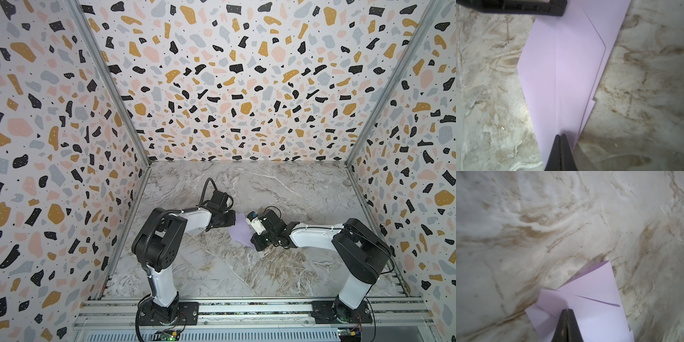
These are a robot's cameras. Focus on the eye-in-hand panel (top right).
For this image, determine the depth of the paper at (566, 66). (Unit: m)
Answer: Around 0.103 m.
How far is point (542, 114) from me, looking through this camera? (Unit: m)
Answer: Around 0.104 m.
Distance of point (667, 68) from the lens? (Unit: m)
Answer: Around 0.090 m.
